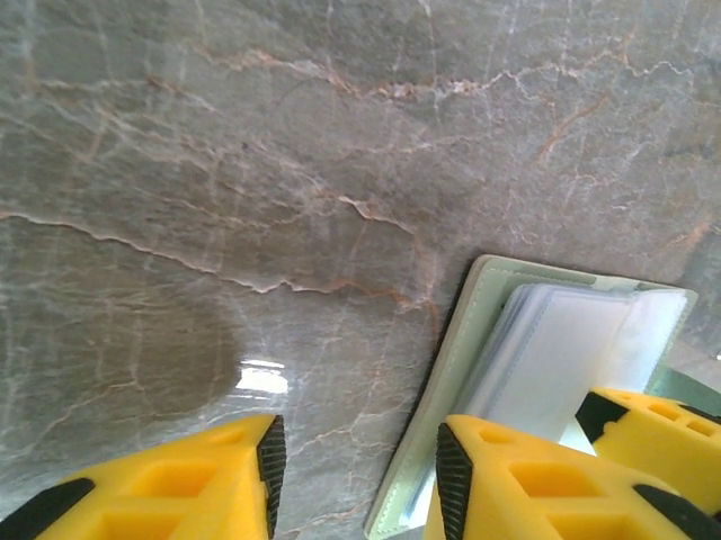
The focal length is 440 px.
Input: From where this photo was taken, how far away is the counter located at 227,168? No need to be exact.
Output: Approx. 8 centimeters.
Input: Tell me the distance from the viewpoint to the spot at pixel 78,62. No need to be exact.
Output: Approx. 6 centimeters.
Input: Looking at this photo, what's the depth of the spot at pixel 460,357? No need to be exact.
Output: Approx. 14 centimeters.
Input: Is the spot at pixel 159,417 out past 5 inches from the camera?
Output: No.
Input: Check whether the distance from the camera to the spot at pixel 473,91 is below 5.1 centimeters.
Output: No.
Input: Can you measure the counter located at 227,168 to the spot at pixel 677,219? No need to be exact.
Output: Approx. 19 centimeters.
